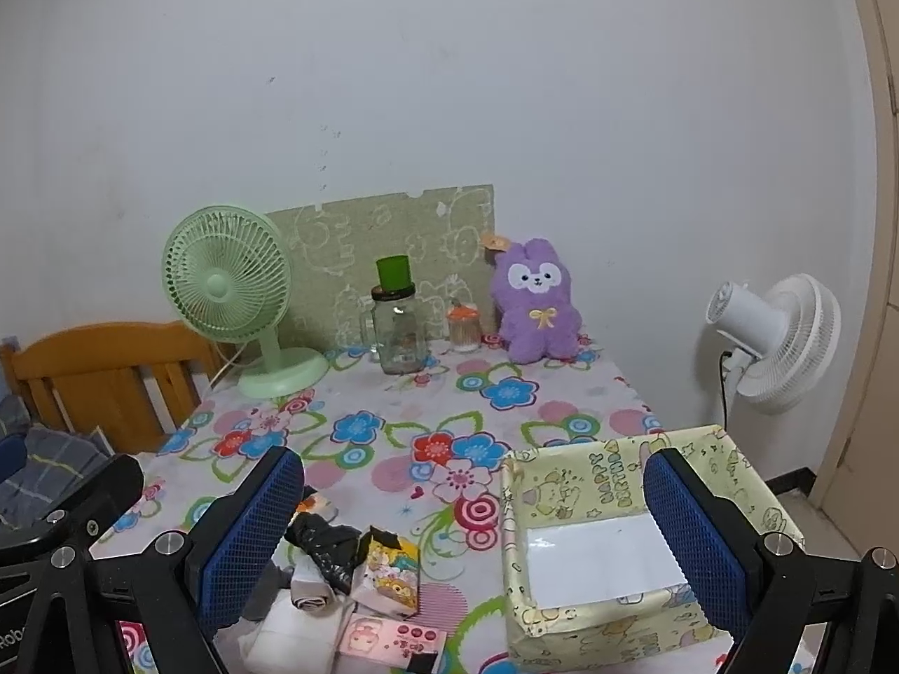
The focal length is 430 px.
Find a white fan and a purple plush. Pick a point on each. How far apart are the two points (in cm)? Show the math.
White fan: pixel (785, 333), depth ~ 66.2 cm
Purple plush: pixel (539, 323), depth ~ 69.3 cm
Offset in the image plane ~ 48.3 cm
Depth offset = 69.3 - 66.2 = 3.1 cm
Distance = sqrt(offset in the image plane**2 + depth offset**2) = sqrt(48.3**2 + 3.1**2) = 48.4 cm
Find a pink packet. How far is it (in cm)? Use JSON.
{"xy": [415, 649], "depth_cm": 25.4}
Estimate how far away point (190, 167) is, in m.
0.679
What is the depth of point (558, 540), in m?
0.344
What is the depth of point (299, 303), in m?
0.804
